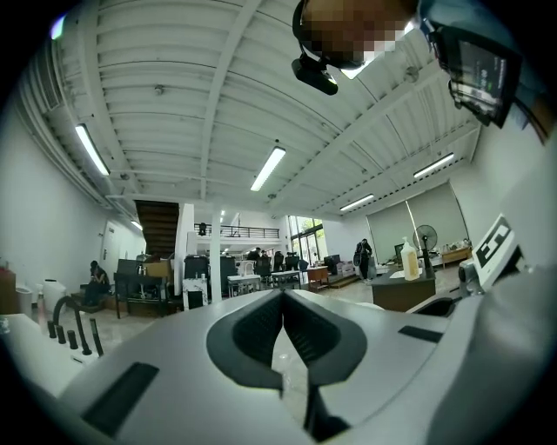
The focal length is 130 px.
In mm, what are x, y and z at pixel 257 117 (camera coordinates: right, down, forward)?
(-329, -1475, 1522)

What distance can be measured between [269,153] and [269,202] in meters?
1.93

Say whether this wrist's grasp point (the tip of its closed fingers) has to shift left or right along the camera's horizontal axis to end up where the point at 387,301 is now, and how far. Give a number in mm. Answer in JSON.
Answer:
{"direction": "right", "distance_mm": 796}

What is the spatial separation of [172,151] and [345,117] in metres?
2.90

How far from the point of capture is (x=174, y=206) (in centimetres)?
315.8

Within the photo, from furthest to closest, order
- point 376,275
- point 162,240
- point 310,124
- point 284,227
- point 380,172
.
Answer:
point 284,227
point 376,275
point 162,240
point 380,172
point 310,124

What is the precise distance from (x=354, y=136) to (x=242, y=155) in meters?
1.91

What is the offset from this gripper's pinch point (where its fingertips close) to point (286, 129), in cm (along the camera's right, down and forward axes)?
(8.1, -148.9, 164.8)

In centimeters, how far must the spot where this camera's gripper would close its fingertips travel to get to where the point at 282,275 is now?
353.4

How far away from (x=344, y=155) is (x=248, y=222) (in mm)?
4561

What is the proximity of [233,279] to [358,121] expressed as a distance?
12.378ft

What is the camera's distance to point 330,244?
230.19 inches

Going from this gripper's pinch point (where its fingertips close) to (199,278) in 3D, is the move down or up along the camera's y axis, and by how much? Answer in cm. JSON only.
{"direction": "down", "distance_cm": 105.7}

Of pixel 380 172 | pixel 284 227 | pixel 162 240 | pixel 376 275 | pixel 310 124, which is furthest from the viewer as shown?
pixel 284 227

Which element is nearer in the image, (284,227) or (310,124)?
(310,124)

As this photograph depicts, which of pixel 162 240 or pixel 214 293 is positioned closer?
pixel 214 293

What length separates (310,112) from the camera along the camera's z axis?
4.864 feet

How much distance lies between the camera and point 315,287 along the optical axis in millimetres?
3912

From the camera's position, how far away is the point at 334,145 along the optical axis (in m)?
1.95

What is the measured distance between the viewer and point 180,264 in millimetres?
2757

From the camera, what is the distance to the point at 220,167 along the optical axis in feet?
7.82

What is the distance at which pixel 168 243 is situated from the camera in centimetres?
356.4

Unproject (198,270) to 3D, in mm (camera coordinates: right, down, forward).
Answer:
(-1965, 1130, 2761)

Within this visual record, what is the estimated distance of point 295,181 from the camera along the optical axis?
289.9 cm

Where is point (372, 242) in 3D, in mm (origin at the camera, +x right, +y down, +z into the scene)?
(3709, 784, 4717)

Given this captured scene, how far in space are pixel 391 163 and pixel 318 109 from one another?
2395 mm

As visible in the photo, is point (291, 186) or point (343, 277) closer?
point (291, 186)
